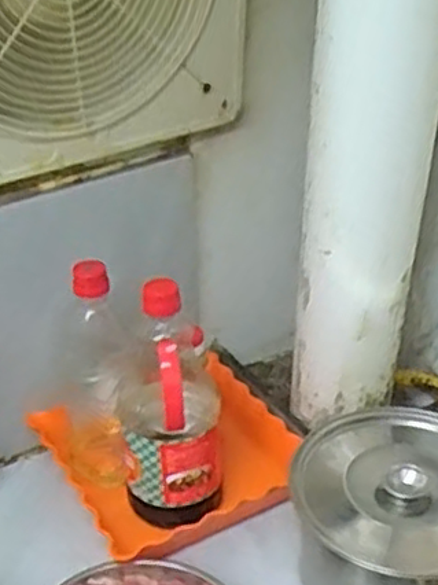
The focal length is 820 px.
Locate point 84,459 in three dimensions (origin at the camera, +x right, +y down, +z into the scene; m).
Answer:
(-0.154, 0.191, 0.916)

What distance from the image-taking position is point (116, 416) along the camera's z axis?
852mm

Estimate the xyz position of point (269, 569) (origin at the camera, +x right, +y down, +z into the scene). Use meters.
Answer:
(0.051, 0.276, 0.795)

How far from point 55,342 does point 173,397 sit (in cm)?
19.8

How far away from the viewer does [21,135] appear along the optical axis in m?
0.765

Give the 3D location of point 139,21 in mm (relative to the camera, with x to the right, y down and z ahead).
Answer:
(-73, -242, 773)

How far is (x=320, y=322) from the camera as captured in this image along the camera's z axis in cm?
84.0

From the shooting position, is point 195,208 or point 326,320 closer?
point 326,320

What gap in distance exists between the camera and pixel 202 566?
0.795 m

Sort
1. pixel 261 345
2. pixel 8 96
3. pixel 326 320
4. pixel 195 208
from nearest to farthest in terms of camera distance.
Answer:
pixel 8 96
pixel 326 320
pixel 195 208
pixel 261 345

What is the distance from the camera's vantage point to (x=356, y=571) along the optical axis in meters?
0.704

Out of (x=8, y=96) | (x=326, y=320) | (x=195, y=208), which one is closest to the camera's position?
(x=8, y=96)

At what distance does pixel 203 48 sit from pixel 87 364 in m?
0.334

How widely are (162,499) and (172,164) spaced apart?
0.348m

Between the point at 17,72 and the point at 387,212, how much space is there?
35.4 centimetres

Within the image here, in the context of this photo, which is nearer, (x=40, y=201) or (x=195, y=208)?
(x=40, y=201)

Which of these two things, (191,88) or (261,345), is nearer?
(191,88)

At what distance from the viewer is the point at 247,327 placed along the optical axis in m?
1.050

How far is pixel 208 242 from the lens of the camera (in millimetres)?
958

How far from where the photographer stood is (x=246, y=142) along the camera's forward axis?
0.920m

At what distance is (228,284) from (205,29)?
303 mm

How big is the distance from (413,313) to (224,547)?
13.80 inches

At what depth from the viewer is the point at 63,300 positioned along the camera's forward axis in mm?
874
